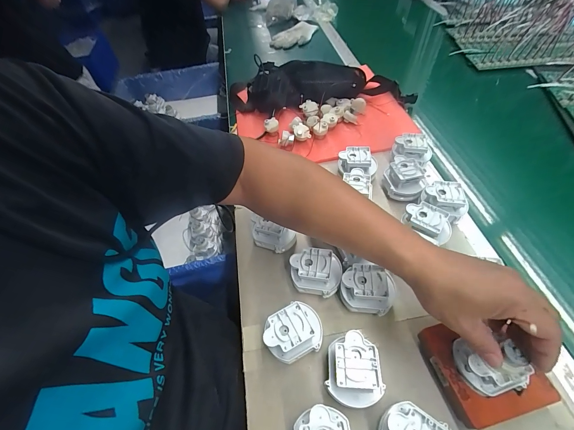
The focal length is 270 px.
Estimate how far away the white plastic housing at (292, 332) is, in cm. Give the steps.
Opposite edges: (268, 349), (319, 317)
Physical span ~ 7.5 cm
Apparent span = sqrt((319 - 268)**2 + (349 - 317)**2) = 60 px
Distance = focal length * physical span / apparent span = 270 * 7.5 / 60 = 33.8 cm
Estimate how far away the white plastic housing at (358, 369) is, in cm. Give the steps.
Opposite edges: (354, 329), (354, 408)
Physical span ~ 9.0 cm
Apparent span = 408 - 329 = 79 px
Distance = focal length * physical span / apparent span = 270 * 9.0 / 79 = 30.8 cm
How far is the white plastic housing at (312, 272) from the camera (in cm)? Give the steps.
Opposite edges: (290, 272), (342, 272)
Physical span ~ 7.4 cm
Apparent span = 342 - 290 = 52 px
Distance = focal length * physical span / apparent span = 270 * 7.4 / 52 = 38.4 cm
